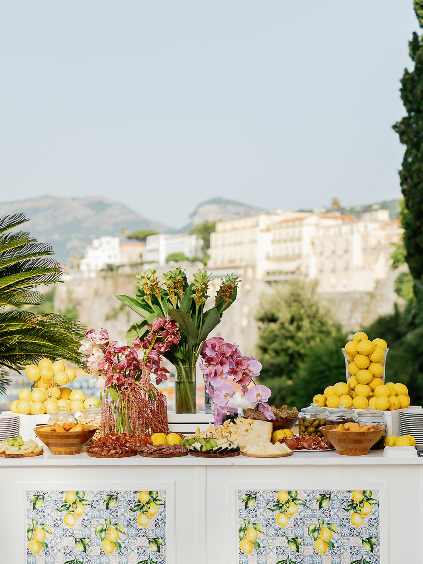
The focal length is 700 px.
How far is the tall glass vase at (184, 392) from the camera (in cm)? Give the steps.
Endpoints: (185, 365), (186, 413)
Actual size ≈ 24.4 cm
Size in the image = √((186 − 185)² + (413 − 365)²) = 48 px
Distance from the camera = focal length × actual size ÷ size in the image = 700 × 24.4 ÷ 48 = 355.8 cm
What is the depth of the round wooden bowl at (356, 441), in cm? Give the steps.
Endpoints: (320, 428), (384, 430)
Actual size ≈ 27.3 cm
Size in the image = √((384 − 320)² + (430 − 428)²) = 64 px
Distance from the camera = focal length × actual size ÷ size in the image = 700 × 27.3 ÷ 64 = 298.6 cm
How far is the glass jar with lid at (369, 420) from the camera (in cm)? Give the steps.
Endpoints: (372, 407), (372, 448)
Actual size ≈ 19.0 cm
Size in the image = 448 − 407 = 41 px
Distance from the camera = focal length × actual size ÷ size in the image = 700 × 19.0 ÷ 41 = 324.4 cm
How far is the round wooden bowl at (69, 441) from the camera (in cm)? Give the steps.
Endpoints: (33, 429), (96, 430)
Actual size ≈ 27.3 cm
Size in the image = √((96 − 33)² + (430 − 429)²) = 63 px
Distance from the camera = focal length × actual size ÷ size in the image = 700 × 27.3 ÷ 63 = 303.3 cm
